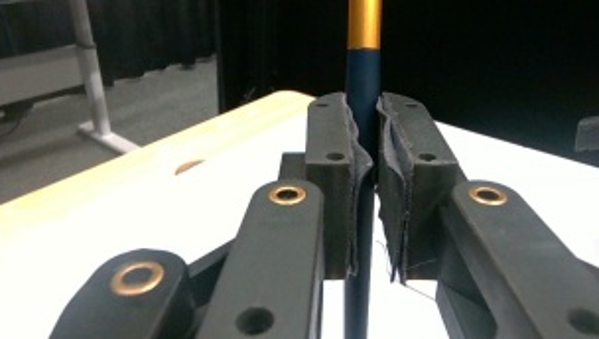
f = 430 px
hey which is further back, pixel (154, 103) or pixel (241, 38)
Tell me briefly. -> Pixel (154, 103) is further.
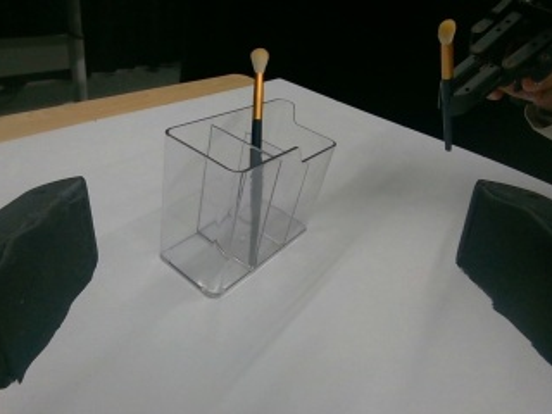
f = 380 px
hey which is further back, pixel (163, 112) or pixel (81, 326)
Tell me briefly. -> Pixel (163, 112) is further.
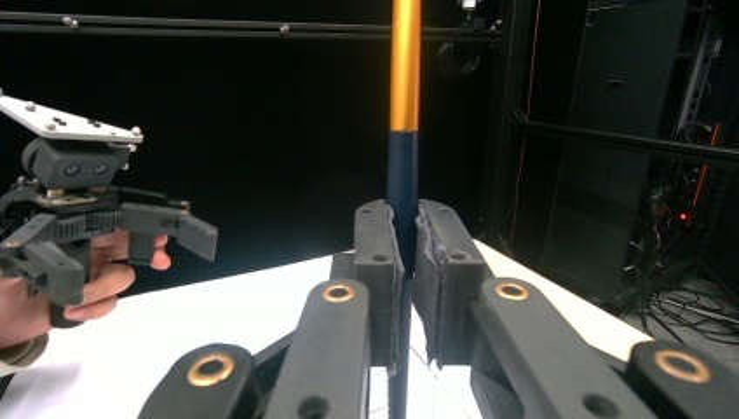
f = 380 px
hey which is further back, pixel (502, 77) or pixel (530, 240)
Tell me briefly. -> Pixel (530, 240) is further.
